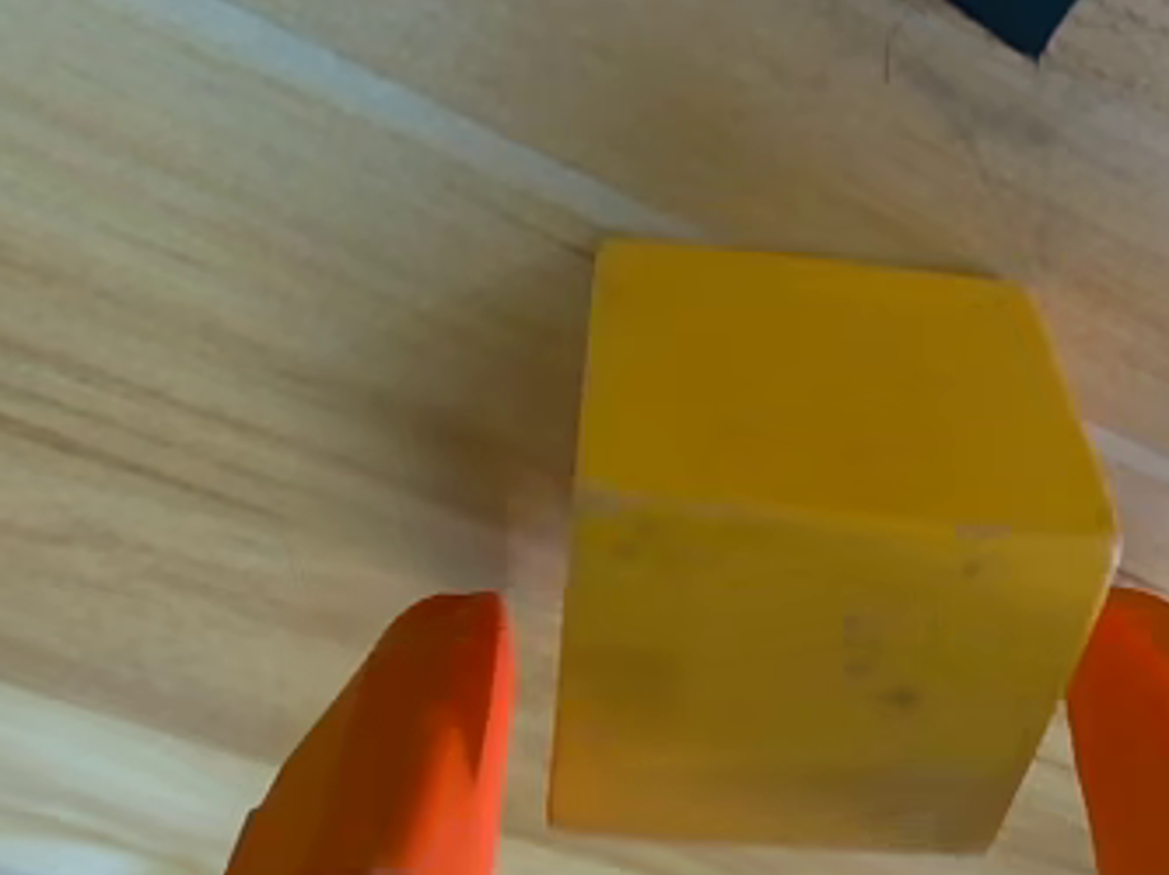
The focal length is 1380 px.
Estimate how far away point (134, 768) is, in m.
0.174
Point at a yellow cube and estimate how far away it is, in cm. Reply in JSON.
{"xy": [852, 540], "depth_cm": 10.0}
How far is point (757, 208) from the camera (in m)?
0.124
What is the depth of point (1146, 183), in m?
0.123
